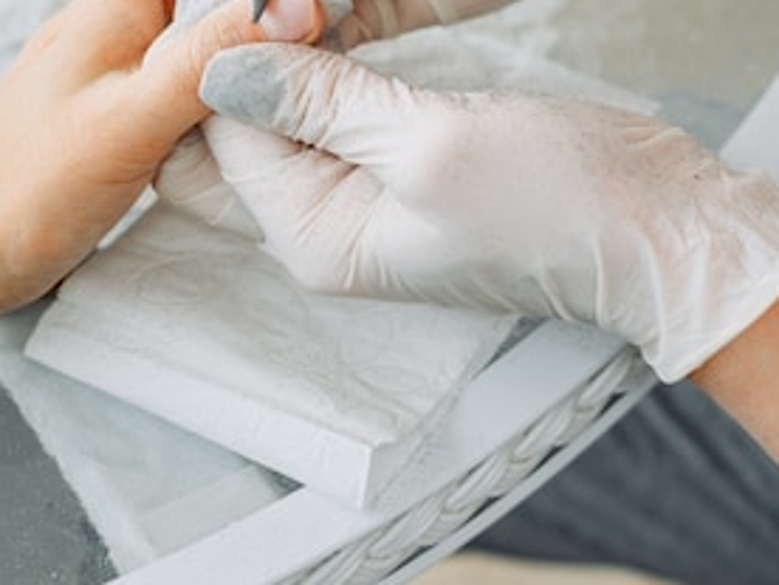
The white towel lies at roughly 0.783 m from the camera.
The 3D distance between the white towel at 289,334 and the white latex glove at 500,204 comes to 0.076 m.
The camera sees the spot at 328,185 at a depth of 0.777 m.
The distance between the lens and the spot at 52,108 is 0.795 m.
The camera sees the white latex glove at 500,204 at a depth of 0.749 m.
